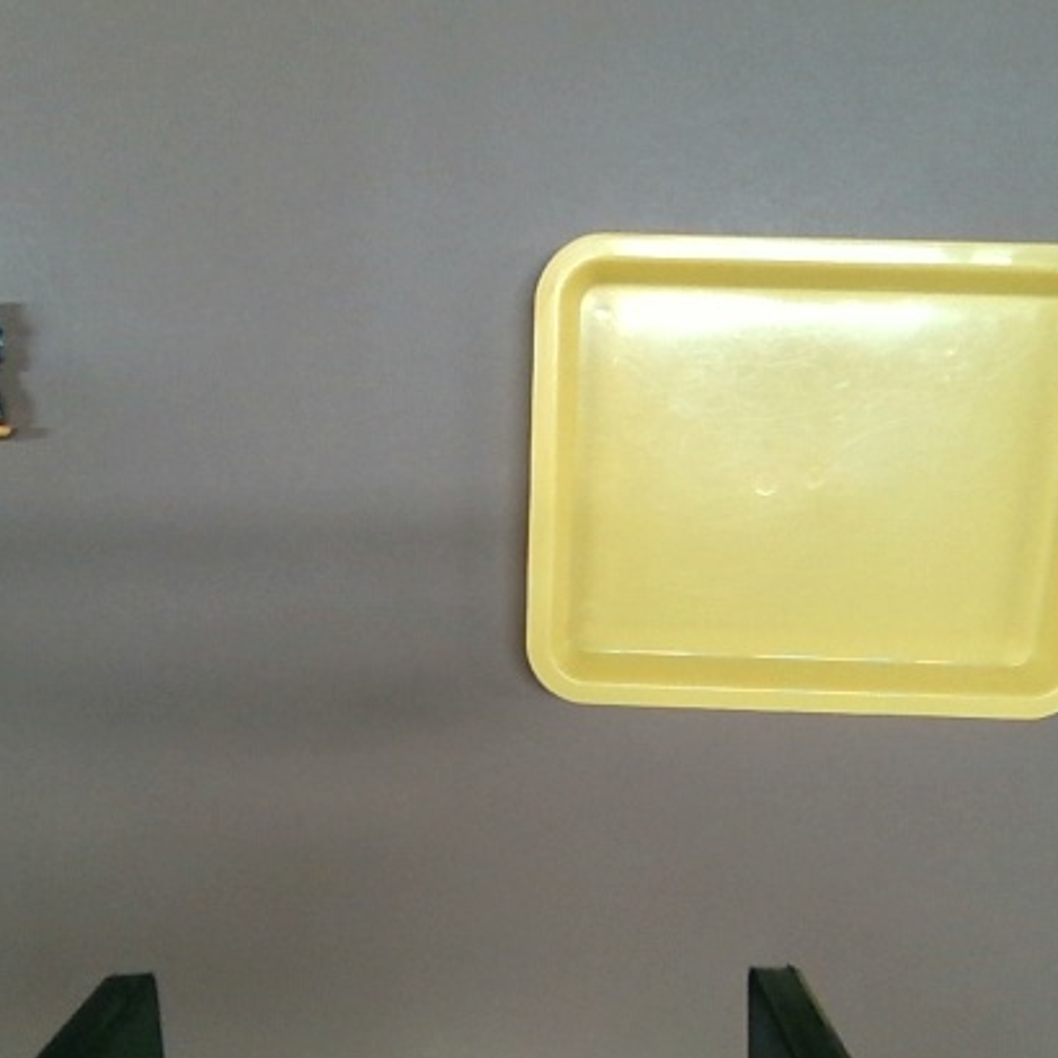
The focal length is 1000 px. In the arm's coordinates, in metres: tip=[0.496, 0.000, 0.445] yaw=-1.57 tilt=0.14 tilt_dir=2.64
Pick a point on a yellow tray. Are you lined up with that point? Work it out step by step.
Yellow tray: at (558, 468)
Spot straight below the gripper: (544, 551)
Gap right in the picture ~ 0.009 m
Gap up in the picture ~ 0.047 m
Picture right, in the arm's axes = (cos(yaw), sin(yaw)) = (cos(-1.57), sin(-1.57)) = (0.001, -1.000)
Picture up, in the arm's axes = (-sin(yaw), cos(yaw)) = (1.000, 0.001)
Move = gap right * picture right + gap up * picture up = 0.009 * (0.001, -1.000) + 0.047 * (1.000, 0.001) = (0.047, -0.009) m
Target = tip + move = (0.496, 0.000) + (0.047, -0.009) = (0.543, -0.009) m
Distance to move = sqrt(0.047**2 + (-0.009)**2) = 0.048 m
Lined up (within 0.02 m)? 0.048 >= 0.02, so no
